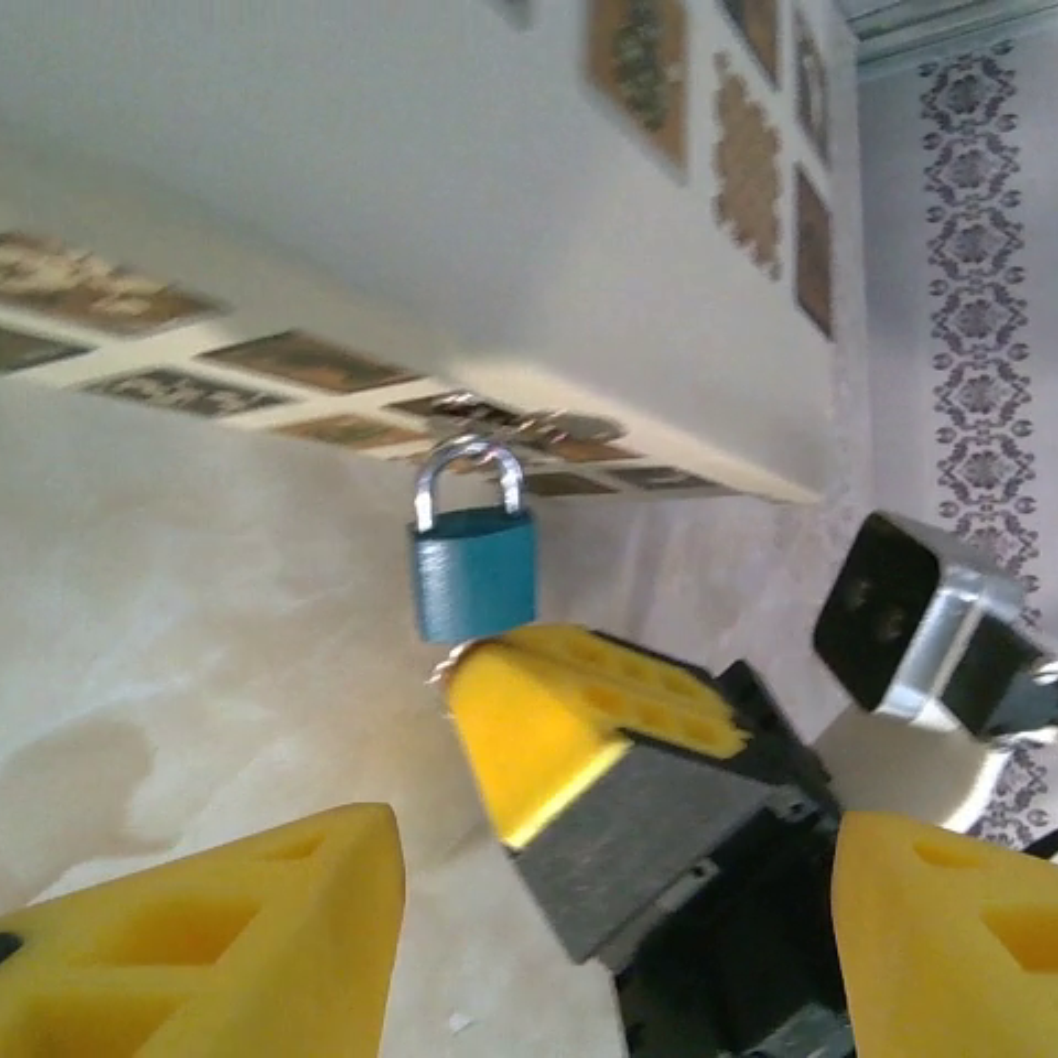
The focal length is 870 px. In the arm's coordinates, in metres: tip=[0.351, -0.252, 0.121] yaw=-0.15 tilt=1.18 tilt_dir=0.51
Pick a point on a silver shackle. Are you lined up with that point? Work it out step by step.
Silver shackle: pixel (466, 446)
Spot straight below the gripper: (57, 782)
Error right in the picture ~ 0.042 m
Error up in the picture ~ 0.061 m
Picture right, in the arm's axes = (cos(yaw), sin(yaw)) = (cos(-0.15), sin(-0.15)) = (0.989, -0.149)
Picture up, in the arm's axes = (-sin(yaw), cos(yaw)) = (0.149, 0.989)
Move = error right * picture right + error up * picture up = 0.042 * (0.989, -0.149) + 0.061 * (0.149, 0.989) = (0.051, 0.054) m
New position = tip + move = (0.351, -0.252) + (0.051, 0.054) = (0.402, -0.198) m
Length of the move = sqrt(0.051**2 + 0.054**2) = 0.074 m
Lined up (within 0.02 m)? 0.074 >= 0.02, so no
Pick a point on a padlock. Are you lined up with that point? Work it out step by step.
Padlock: pixel (472, 556)
Spot straight below the gripper: (57, 782)
Error right in the picture ~ 0.046 m
Error up in the picture ~ 0.040 m
Picture right, in the arm's axes = (cos(yaw), sin(yaw)) = (cos(-0.15), sin(-0.15)) = (0.989, -0.149)
Picture up, in the arm's axes = (-sin(yaw), cos(yaw)) = (0.149, 0.989)
Move = error right * picture right + error up * picture up = 0.046 * (0.989, -0.149) + 0.040 * (0.149, 0.989) = (0.051, 0.033) m
New position = tip + move = (0.351, -0.252) + (0.051, 0.033) = (0.402, -0.219) m
Length of the move = sqrt(0.051**2 + 0.033**2) = 0.061 m
Lined up (within 0.02 m)? 0.061 >= 0.02, so no
